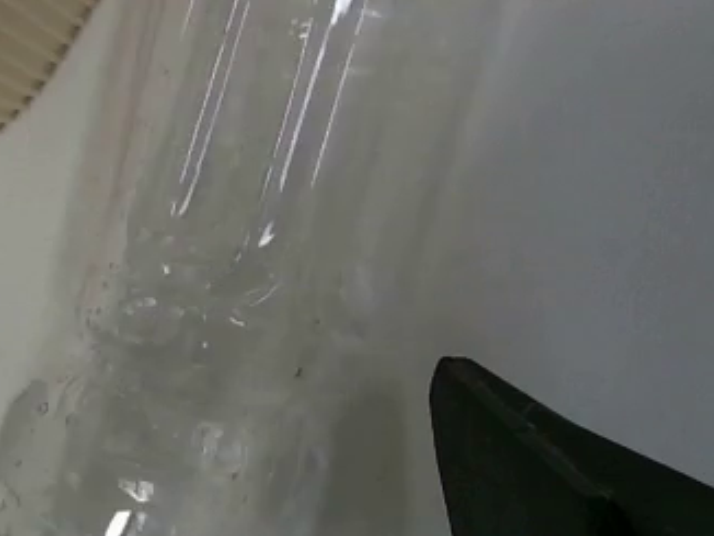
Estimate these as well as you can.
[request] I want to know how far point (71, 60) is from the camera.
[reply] 20.0 cm.
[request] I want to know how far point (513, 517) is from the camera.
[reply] 11.0 cm.
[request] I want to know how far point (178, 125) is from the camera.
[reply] 19.4 cm.
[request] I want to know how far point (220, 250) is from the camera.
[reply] 18.9 cm.
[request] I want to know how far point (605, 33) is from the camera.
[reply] 18.0 cm.
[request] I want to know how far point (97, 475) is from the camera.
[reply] 18.8 cm.
